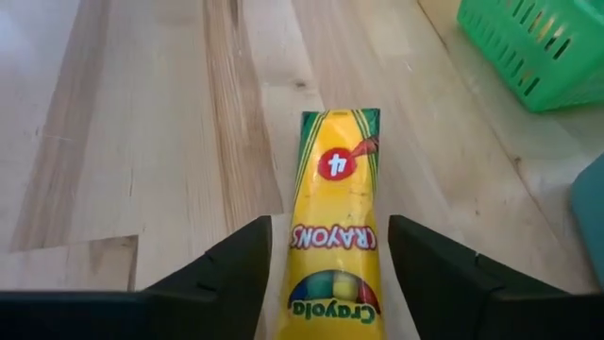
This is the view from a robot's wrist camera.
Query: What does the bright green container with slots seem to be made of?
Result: Plastic
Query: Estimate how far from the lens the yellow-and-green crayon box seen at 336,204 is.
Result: 109mm.
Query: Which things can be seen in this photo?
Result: A Crayola crayon box, a green slatted basket, part of a blue object, and black gripper fingers.
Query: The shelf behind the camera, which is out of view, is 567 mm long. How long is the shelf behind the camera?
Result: The shelf behind the camera is 567 mm long.
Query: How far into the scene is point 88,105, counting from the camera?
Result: 152mm.
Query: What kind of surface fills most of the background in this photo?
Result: It is a light wooden surface with visible grain.
